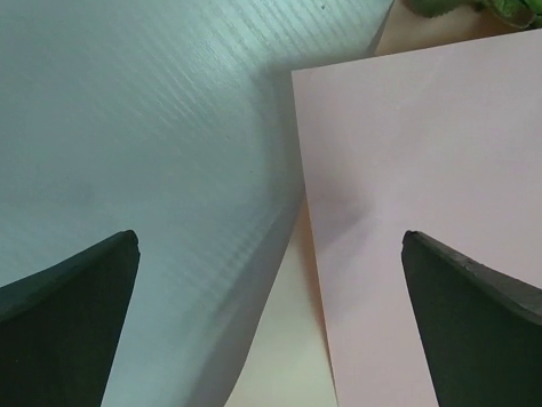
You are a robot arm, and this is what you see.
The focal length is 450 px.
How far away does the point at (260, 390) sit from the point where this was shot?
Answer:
Around 8.4 inches.
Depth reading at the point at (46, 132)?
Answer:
Depth: 5.9 inches.
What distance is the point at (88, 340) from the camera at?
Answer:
It's 4.4 inches away.
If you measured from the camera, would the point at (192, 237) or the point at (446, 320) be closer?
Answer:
The point at (446, 320), it seems.
